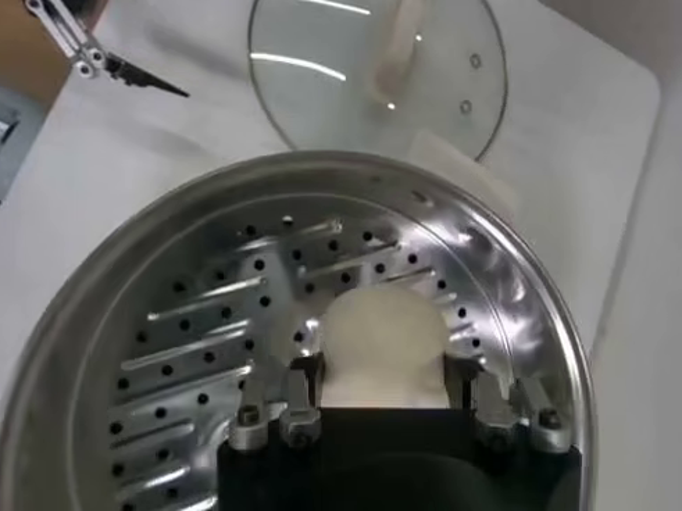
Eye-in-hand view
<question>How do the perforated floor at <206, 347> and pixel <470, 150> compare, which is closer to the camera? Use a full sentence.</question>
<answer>Between the perforated floor at <206, 347> and pixel <470, 150>, the lens is nearest to the perforated floor at <206, 347>.</answer>
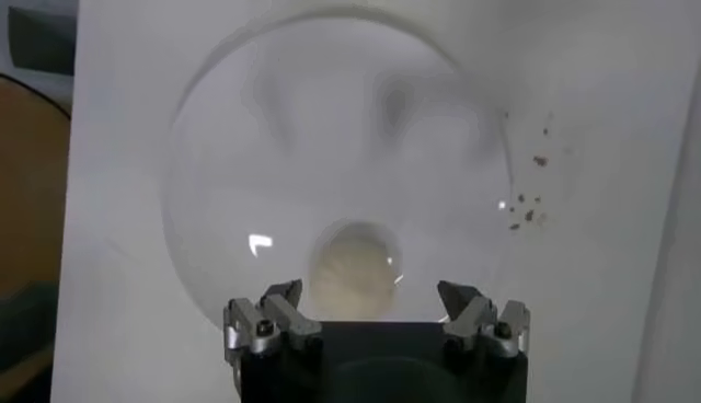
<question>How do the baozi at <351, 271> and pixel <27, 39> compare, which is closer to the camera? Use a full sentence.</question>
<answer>Between the baozi at <351, 271> and pixel <27, 39>, the lens is nearest to the baozi at <351, 271>.</answer>
